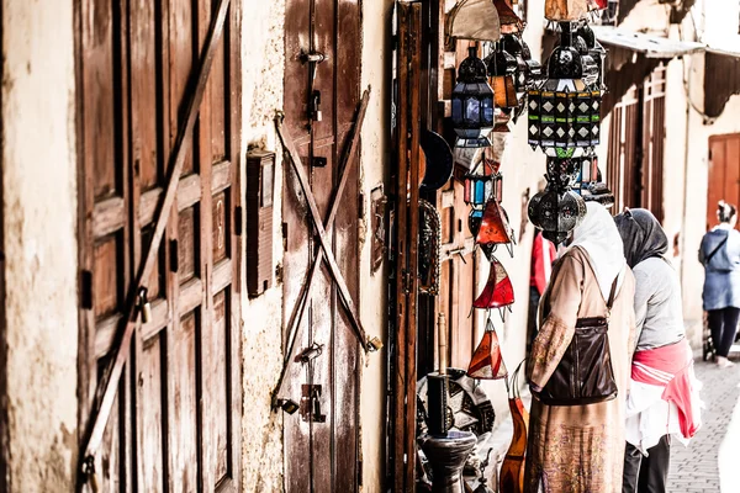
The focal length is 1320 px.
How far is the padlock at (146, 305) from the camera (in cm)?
335.9
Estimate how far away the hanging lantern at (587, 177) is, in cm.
850.8
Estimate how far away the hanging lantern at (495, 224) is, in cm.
753.5
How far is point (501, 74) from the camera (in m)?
7.895
